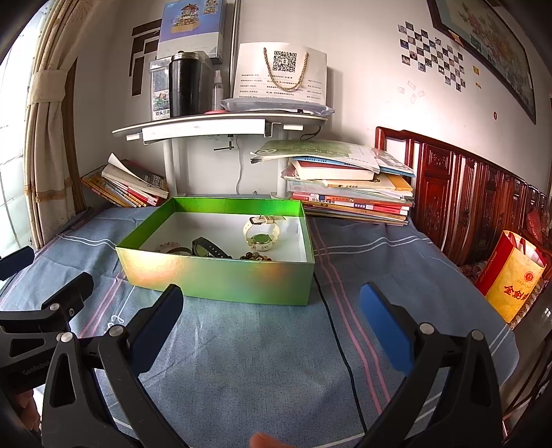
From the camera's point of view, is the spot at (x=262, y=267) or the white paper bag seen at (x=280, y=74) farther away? the white paper bag seen at (x=280, y=74)
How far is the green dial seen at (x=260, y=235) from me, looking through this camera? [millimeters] 398 mm
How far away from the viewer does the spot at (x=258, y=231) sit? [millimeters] 408 mm
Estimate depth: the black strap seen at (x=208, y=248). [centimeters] 32.3 cm
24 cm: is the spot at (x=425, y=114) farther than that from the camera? yes
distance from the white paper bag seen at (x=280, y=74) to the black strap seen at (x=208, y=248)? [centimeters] 44.4 cm
